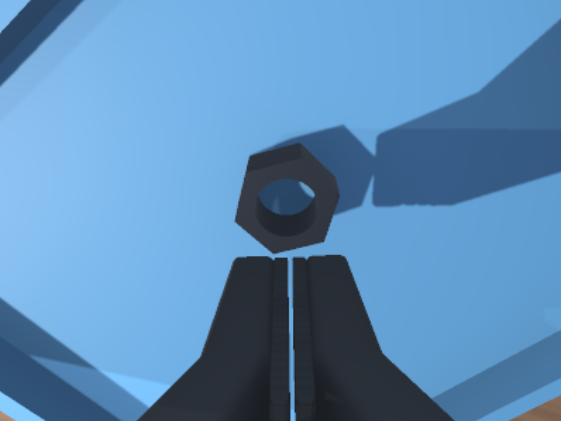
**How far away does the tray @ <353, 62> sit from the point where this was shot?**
The distance between the camera and the tray @ <353, 62> comes out to 9.4 cm.

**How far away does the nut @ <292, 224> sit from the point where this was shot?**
The distance between the camera and the nut @ <292, 224> comes out to 10.4 cm.

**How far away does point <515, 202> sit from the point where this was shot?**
The distance between the camera and point <515, 202> comes out to 10.7 cm.

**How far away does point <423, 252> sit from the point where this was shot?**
The distance between the camera and point <423, 252> comes out to 11.3 cm.

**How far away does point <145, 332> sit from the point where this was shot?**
The distance between the camera and point <145, 332> comes out to 12.4 cm.

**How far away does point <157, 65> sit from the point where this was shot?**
The distance between the camera and point <157, 65> comes out to 9.5 cm.

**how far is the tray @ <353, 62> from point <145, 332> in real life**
In the real scene, point <145, 332> and the tray @ <353, 62> are separated by 8.4 cm, point to point.

